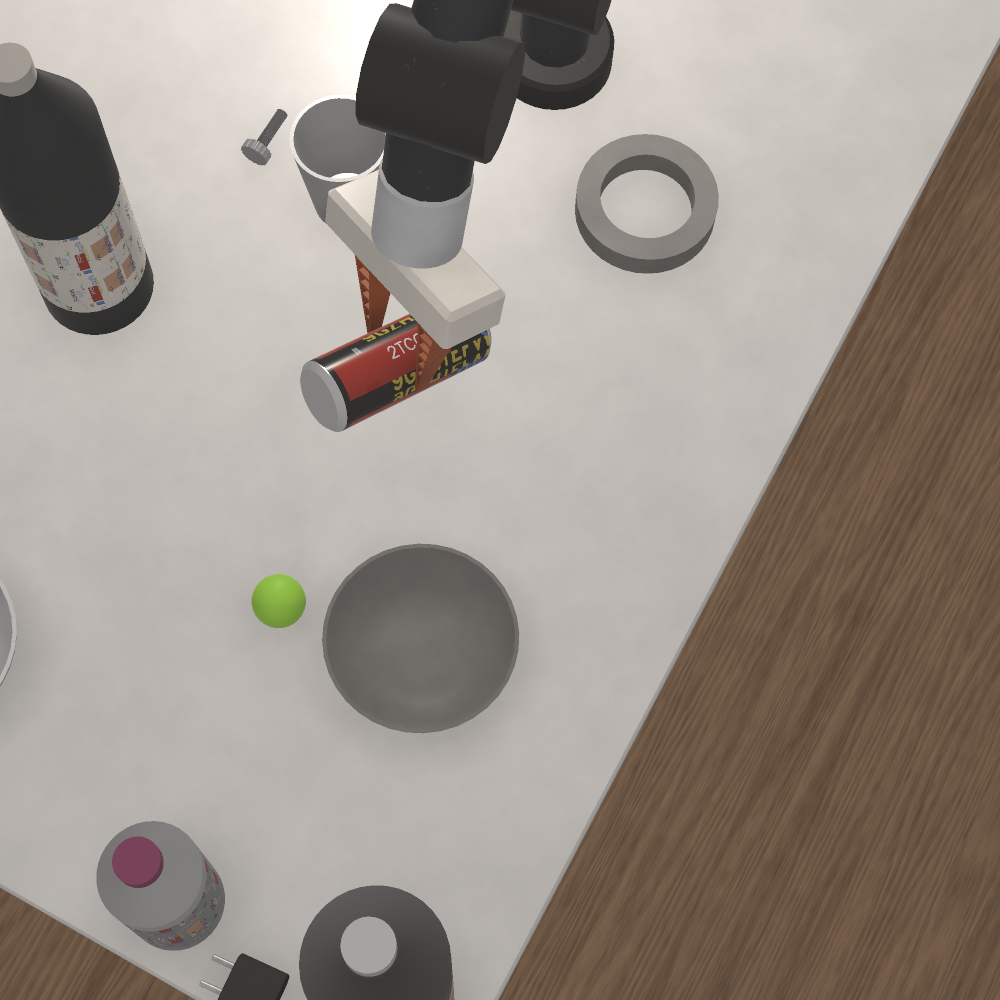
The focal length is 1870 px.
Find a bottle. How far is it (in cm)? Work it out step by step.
Position in the image: (160, 885)
Edges: (124, 923), (198, 849)
Size in pixels = sqrt((198 - 124)**2 + (923 - 849)**2) = 105 px
True size ~ 6.5 cm
Depth = focal length * true size / size in pixels = 1870 * 6.5 / 105 = 115.8 cm
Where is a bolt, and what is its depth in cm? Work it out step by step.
Position in the image: (260, 146)
Edges: (250, 160), (283, 110)
Size in pixels = sqrt((283 - 250)**2 + (160 - 110)**2) = 60 px
True size ~ 5.1 cm
Depth = focal length * true size / size in pixels = 1870 * 5.1 / 60 = 158.9 cm
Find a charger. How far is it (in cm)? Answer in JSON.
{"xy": [249, 980], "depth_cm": 128.2}
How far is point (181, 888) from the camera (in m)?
1.19
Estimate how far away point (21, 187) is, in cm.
125.8
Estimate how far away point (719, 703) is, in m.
2.07
